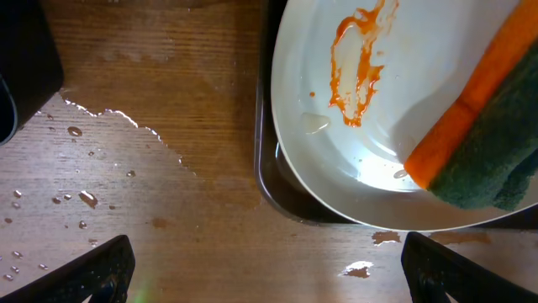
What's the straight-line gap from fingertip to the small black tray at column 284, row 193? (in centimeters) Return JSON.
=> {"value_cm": 7.6}
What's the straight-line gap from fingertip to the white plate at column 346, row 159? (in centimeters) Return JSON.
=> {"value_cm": 8.8}
